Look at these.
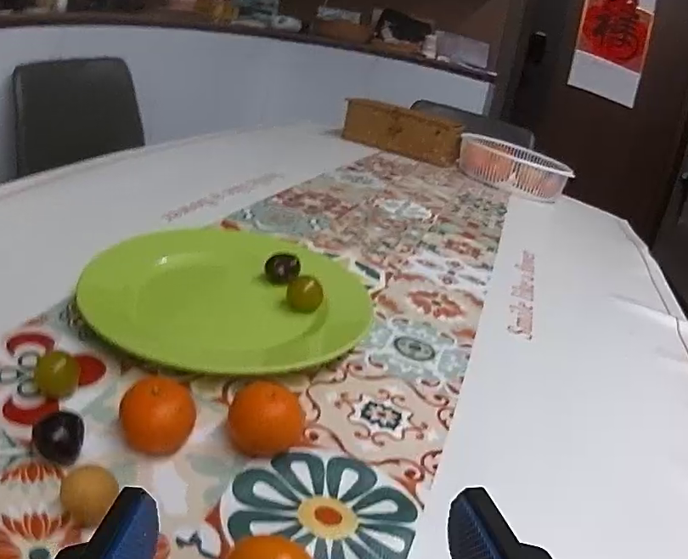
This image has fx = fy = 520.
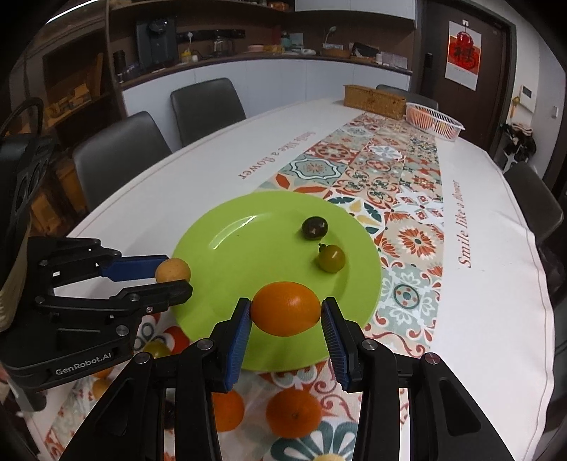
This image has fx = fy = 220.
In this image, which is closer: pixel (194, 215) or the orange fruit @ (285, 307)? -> The orange fruit @ (285, 307).
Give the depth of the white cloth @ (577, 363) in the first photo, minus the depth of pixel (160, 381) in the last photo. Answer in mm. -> 376 mm.
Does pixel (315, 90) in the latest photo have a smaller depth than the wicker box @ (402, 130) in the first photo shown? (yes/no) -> No.
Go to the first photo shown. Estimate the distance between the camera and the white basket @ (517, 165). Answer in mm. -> Approx. 1010 mm.
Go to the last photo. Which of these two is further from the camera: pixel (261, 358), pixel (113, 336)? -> Pixel (261, 358).
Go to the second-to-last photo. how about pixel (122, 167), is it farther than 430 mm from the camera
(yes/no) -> Yes.
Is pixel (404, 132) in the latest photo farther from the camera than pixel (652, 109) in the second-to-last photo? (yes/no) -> No.
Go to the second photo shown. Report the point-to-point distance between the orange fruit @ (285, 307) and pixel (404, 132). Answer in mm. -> Approx. 745 mm.
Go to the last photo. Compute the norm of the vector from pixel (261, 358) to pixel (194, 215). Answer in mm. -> Approx. 229 mm.
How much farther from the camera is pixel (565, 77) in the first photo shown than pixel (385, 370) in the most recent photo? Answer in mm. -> 2152 mm.
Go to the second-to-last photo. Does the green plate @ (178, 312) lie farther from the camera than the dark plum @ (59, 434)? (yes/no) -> Yes.
